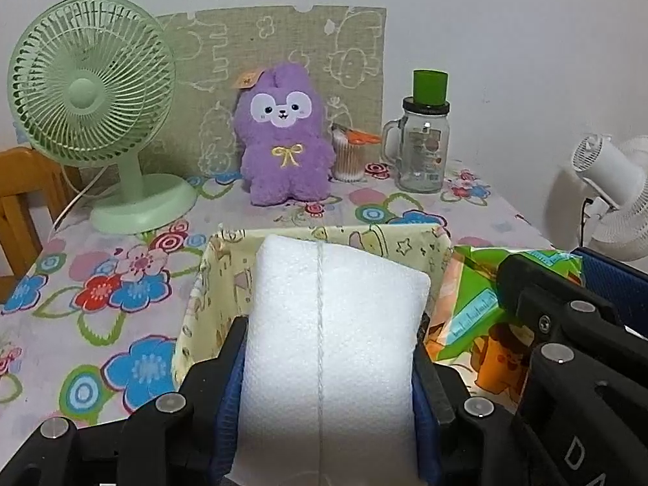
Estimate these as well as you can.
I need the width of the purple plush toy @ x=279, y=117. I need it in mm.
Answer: Approximately 119 millimeters.
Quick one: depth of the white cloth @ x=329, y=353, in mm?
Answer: Approximately 88 millimeters.
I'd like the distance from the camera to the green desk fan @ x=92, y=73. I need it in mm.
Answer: Approximately 357 millimeters.
